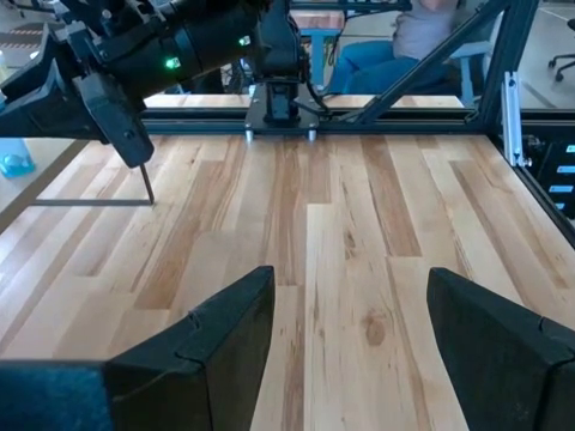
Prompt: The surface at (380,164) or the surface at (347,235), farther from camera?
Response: The surface at (380,164)

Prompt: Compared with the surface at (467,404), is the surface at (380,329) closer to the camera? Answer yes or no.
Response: No

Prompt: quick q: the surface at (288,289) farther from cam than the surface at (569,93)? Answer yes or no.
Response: No

